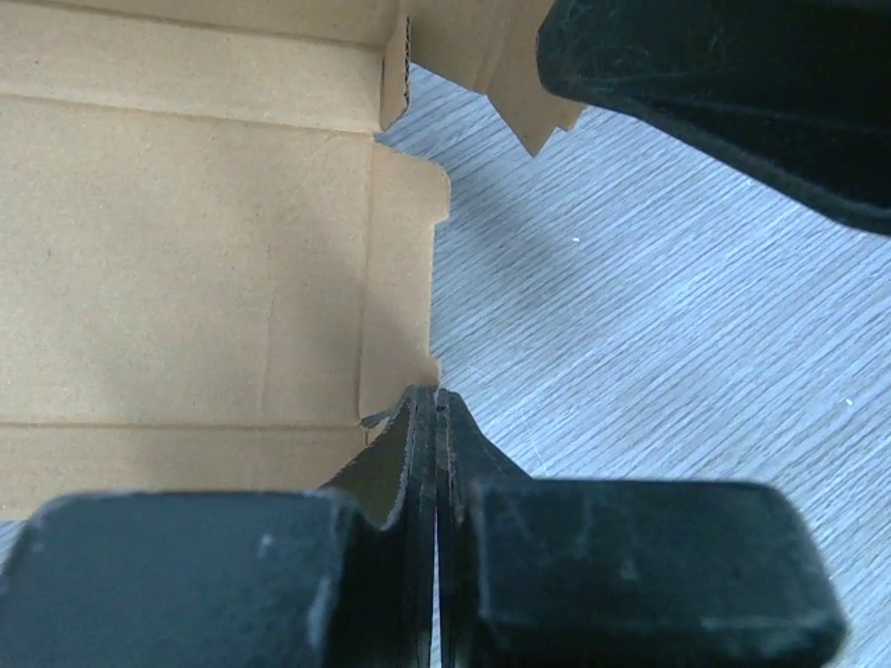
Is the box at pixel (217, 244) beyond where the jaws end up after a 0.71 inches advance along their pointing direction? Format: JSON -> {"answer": true}
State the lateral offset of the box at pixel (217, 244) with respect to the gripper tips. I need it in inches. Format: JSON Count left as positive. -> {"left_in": 2.4}
